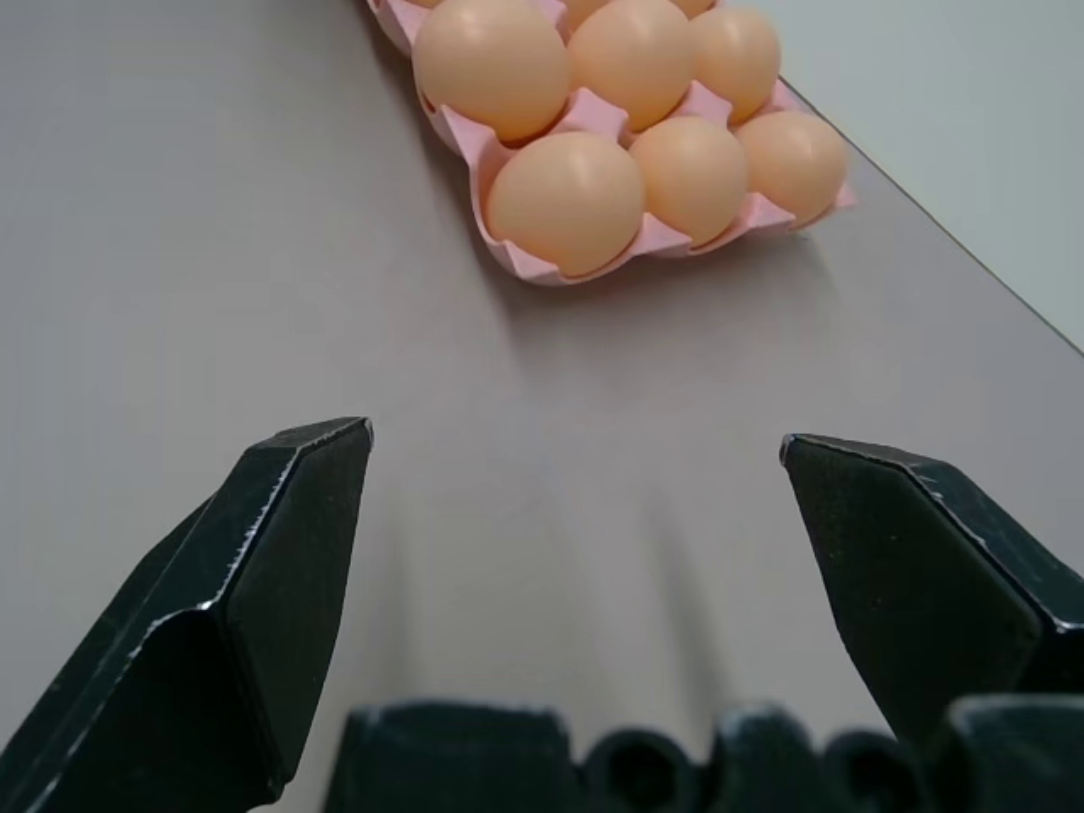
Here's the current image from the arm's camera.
[request] Compute the depth of the light orange-tan egg at column 796, row 153 in camera coordinates. Give it in millimetres. No need to be exact.
[reply] 213 mm
[request] The pink moulded egg carton is how far from the camera (millimetres)? No need to be exact.
[reply] 211 mm
[request] Tell me the width of the light orange-tan egg at column 796, row 153 in the real world. Give it in millimetres. No need to be exact.
[reply] 38 mm
